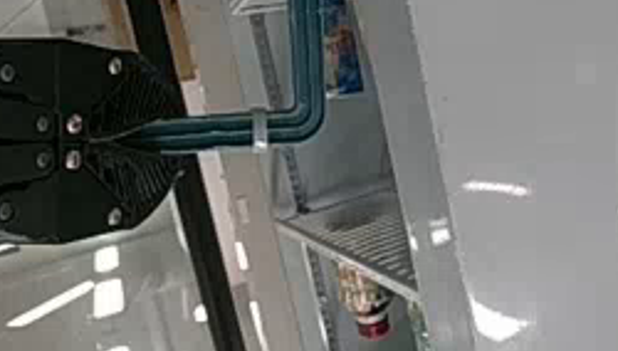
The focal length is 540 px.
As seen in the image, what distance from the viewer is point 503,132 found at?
239 mm

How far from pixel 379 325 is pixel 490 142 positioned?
444 millimetres

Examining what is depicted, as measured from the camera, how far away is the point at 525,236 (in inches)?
9.77

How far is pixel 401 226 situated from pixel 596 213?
0.325 m

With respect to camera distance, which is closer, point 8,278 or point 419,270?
point 419,270

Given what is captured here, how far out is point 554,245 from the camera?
0.255 m

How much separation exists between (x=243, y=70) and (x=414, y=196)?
50.5 cm

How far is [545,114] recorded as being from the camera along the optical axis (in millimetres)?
246

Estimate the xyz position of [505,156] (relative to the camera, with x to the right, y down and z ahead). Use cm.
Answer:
(9.1, -0.9, 24.1)

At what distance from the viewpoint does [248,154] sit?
725mm

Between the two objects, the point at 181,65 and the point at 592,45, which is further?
the point at 181,65

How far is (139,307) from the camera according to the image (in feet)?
2.696

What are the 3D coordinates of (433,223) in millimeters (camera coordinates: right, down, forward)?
(58, 22, 246)

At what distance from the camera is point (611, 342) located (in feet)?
0.897

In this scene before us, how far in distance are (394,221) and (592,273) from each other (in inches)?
13.80

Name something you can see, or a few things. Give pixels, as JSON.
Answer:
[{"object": "teal basket handle", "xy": [302, 6]}]

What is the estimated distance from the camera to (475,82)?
0.760 feet

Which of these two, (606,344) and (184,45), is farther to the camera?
(184,45)
